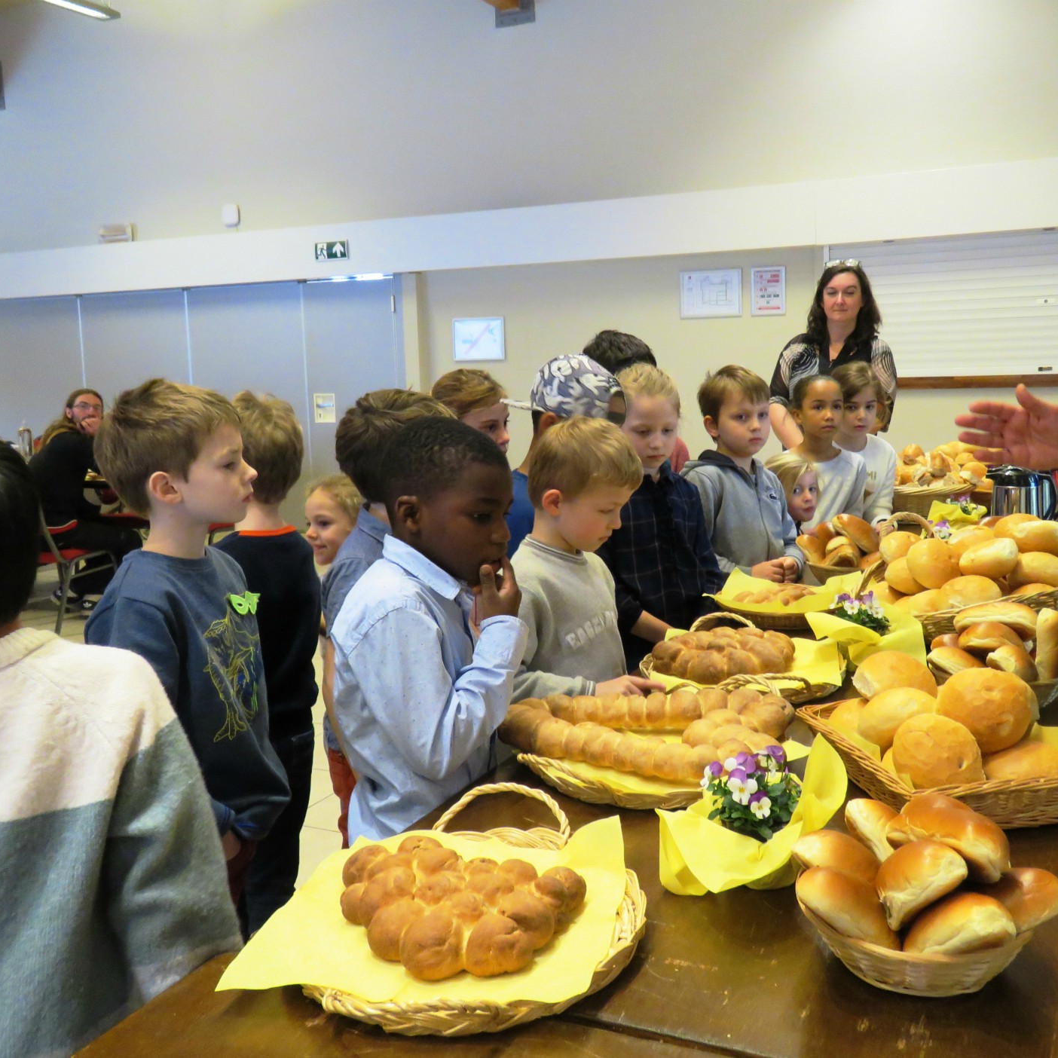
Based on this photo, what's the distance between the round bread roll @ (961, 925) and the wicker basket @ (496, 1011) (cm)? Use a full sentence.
The real-world distance between the round bread roll @ (961, 925) and the wicker basket @ (496, 1011) is approximately 43.6 cm.
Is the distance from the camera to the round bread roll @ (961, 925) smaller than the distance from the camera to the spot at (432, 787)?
Yes
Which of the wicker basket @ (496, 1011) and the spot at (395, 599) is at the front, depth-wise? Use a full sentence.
Measured from the camera, the closer of the wicker basket @ (496, 1011) and the spot at (395, 599) is the wicker basket @ (496, 1011).
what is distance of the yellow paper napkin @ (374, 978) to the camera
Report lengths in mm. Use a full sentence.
The yellow paper napkin @ (374, 978) has a depth from the camera of 1179 mm.
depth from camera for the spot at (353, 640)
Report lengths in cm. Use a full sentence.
In this image, the depth of the spot at (353, 640) is roughly 168.8 cm.
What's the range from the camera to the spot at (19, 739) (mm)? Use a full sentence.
Along the camera's viewing axis, the spot at (19, 739) is 1242 mm out.
